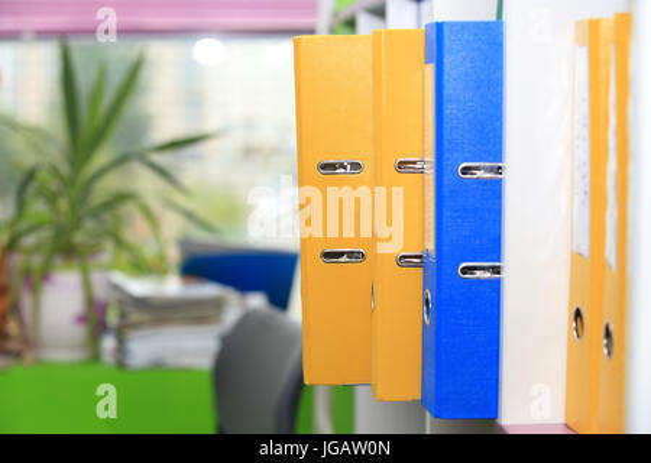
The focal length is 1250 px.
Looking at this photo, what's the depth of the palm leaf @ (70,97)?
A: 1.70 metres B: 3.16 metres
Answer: B
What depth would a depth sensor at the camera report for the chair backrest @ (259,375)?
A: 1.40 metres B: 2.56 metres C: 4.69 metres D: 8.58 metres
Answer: B
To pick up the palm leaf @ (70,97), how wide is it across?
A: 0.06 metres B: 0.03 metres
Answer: B
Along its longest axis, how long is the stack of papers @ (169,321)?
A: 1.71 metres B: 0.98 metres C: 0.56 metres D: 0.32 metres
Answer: D
